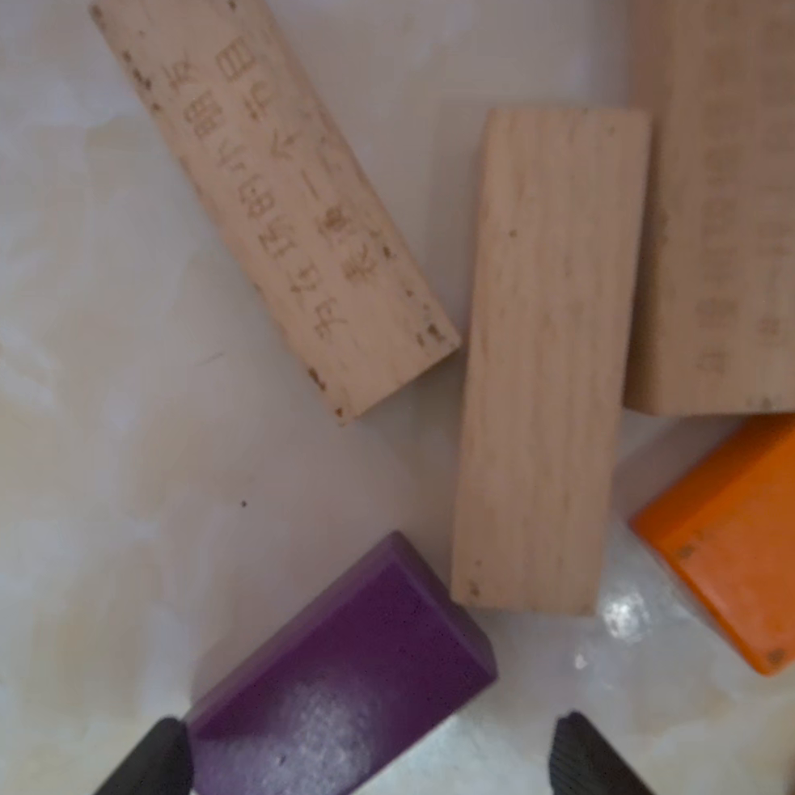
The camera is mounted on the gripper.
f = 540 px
Query: After a horizontal flip of the picture, would the purple block at (376, 661) sit further to the right or left than the plain wood block at (187, 21)?
Result: left
Query: Does moving the plain wood block at (187, 21) rightward, as the camera sees it, eat into the gap between it and the purple block at (376, 661)?
Result: yes
